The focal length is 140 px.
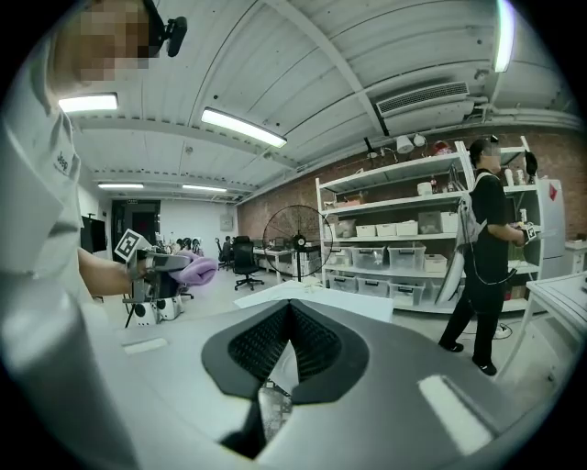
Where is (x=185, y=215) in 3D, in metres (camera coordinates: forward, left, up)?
(4.204, 3.770, 0.623)

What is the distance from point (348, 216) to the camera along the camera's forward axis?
2.386 m

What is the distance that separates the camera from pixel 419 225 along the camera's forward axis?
1.191 meters

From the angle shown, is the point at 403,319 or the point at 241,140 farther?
the point at 241,140

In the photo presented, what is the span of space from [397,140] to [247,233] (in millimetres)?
4982

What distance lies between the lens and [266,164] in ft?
10.553

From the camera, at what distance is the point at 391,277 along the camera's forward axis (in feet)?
4.908

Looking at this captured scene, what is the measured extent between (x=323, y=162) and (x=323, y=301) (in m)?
2.858

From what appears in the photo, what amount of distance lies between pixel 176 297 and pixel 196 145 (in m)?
2.676

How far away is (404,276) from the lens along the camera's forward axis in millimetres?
1371

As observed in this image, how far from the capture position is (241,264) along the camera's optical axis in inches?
118.30

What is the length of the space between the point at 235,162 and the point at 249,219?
238.9 cm

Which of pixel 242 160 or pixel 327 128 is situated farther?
pixel 242 160

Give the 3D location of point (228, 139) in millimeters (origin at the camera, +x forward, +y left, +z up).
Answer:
(2041, 1107, 1650)

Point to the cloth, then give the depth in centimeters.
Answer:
[196, 269], 21.6 centimeters

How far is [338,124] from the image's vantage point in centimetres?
186.1

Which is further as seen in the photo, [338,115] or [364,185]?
[364,185]

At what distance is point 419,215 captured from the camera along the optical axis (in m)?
1.193
